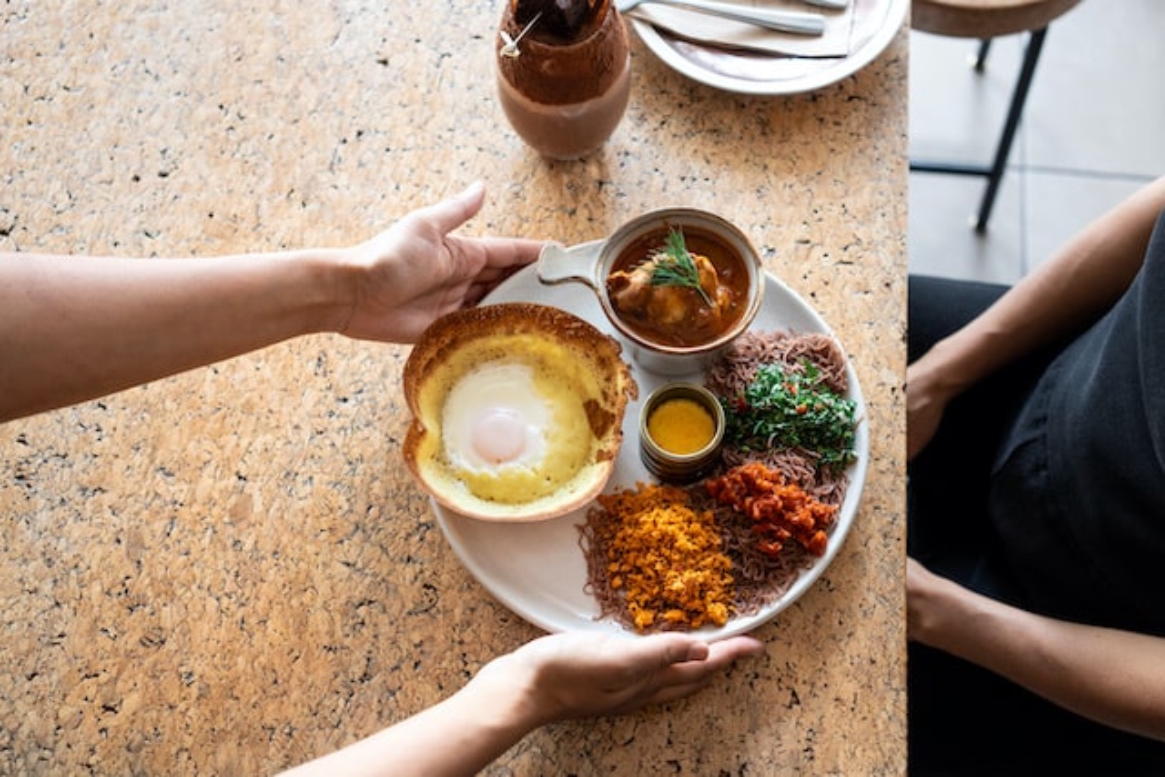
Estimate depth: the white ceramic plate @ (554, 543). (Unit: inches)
Approximately 40.7in
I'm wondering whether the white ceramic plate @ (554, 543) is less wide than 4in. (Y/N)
N
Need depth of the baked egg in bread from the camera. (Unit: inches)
Approximately 41.8in
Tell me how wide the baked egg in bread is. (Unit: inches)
Approximately 5.6in
